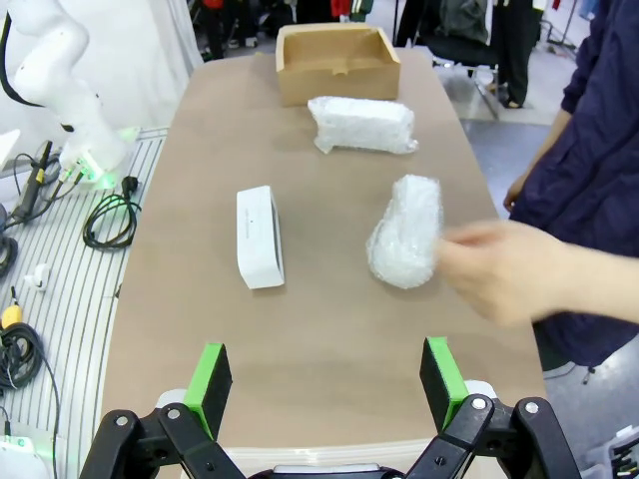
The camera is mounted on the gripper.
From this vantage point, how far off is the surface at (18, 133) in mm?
788 millimeters

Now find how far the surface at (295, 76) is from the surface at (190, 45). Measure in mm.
1720 millimeters

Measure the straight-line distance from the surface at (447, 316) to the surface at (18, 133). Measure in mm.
1214 millimeters

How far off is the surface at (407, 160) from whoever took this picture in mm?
614 millimeters

